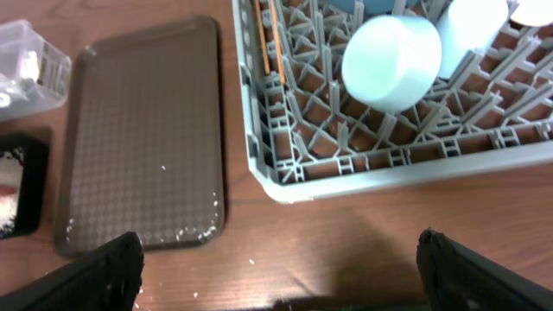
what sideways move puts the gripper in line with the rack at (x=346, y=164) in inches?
3.8 inches to the right
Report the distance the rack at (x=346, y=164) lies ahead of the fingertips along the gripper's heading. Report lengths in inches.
10.7 inches
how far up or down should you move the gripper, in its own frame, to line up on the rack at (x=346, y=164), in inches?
4.0 inches down
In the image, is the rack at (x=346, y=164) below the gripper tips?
no
